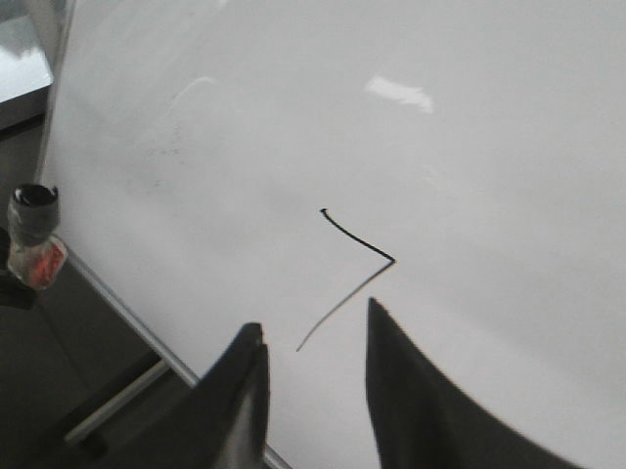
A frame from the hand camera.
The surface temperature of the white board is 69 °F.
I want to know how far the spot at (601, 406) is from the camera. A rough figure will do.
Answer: 31 cm
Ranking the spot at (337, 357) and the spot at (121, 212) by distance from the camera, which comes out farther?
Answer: The spot at (121, 212)
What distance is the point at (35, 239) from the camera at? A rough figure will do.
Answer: 24 cm
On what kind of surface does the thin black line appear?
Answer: It appears on a smooth, white, board-like surface.
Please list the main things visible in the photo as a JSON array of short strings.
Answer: ["white board-like surface", "thin black bent line", "two dark gripper fingers", "black and reddish object at the left edge"]
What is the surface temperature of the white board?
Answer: The surface temperature of the white board is 69 °F.
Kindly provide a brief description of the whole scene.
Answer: Two dark gripper fingers extend over a broad, smooth white surface that bears a thin, bent black line. A black and reddish object is partly visible at the left edge, and the area beyond the surface at the lower left is dark.
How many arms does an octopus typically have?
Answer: Eight arms
